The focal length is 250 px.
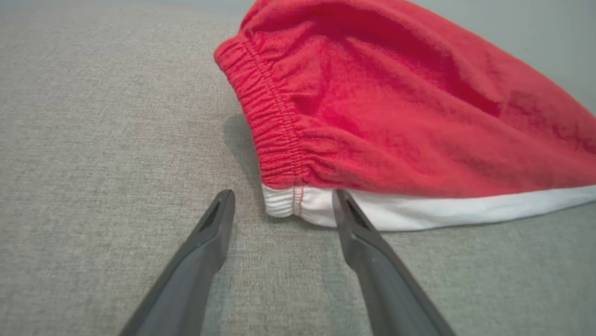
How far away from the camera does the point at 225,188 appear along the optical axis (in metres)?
0.126

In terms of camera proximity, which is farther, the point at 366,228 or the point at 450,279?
the point at 450,279

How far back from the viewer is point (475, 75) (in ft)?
0.463

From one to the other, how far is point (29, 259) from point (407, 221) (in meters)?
0.176

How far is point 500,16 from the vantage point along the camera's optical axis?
2.130 ft

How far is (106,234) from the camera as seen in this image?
0.101 metres

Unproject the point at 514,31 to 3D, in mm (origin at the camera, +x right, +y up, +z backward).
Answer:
(603, 380, -679)

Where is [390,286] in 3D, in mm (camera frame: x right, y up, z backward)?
(24, -31, -63)

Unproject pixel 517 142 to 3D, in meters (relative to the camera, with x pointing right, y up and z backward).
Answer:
(0.128, 0.015, -0.143)

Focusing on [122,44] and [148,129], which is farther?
[122,44]

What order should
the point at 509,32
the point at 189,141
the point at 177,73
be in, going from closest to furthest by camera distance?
1. the point at 189,141
2. the point at 177,73
3. the point at 509,32

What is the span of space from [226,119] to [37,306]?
126mm

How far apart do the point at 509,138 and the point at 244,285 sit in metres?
0.165

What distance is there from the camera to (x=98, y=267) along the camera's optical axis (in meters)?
0.093

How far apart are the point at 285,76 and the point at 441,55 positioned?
0.296 feet

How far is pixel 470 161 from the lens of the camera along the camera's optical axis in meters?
0.136

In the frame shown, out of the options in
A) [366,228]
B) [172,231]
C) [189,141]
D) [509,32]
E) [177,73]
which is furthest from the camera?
[509,32]

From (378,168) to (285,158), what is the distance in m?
0.045

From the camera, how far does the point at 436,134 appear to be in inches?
5.18

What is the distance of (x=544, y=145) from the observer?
0.152 metres

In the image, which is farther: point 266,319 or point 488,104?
point 488,104

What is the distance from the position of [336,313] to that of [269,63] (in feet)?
0.376

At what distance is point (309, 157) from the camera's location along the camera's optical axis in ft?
0.363
